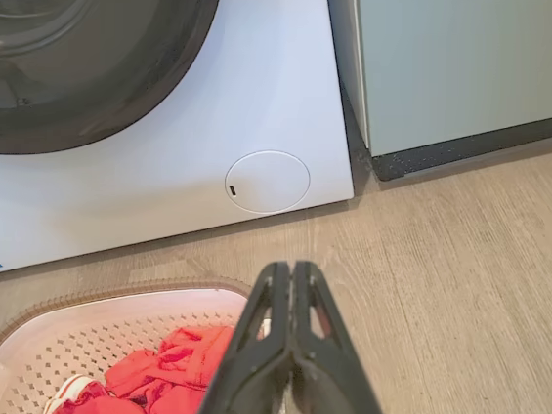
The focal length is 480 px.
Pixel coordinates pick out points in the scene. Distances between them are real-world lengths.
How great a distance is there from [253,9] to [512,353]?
17.80 inches

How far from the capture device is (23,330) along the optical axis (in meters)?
0.492

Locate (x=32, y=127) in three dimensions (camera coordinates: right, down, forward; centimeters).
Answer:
(-25.9, -8.5, 51.0)

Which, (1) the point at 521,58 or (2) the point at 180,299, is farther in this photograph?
(1) the point at 521,58

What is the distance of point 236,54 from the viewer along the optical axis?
50.4 centimetres

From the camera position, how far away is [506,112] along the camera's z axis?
0.616m

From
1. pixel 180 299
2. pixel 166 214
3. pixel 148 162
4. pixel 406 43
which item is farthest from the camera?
pixel 166 214

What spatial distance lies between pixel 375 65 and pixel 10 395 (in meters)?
0.521

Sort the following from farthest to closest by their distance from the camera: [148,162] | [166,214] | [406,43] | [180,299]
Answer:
[166,214]
[148,162]
[406,43]
[180,299]

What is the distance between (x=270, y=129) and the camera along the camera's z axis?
57.9 cm

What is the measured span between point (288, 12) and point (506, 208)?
15.82 inches

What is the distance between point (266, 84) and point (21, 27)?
253mm

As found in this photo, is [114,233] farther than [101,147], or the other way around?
[114,233]

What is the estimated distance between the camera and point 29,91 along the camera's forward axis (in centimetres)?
49.3

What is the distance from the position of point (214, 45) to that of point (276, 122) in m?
0.121

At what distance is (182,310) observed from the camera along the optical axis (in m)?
0.486

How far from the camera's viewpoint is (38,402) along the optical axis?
0.511 meters

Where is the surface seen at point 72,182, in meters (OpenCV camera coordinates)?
(-0.257, -0.032, 0.610)

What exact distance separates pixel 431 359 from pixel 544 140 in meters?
0.410

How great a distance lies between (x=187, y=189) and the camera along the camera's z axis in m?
0.637

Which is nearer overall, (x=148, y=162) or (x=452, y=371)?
(x=452, y=371)

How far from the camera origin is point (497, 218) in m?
0.644

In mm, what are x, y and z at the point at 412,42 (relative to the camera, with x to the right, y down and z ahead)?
(152, -184, 531)
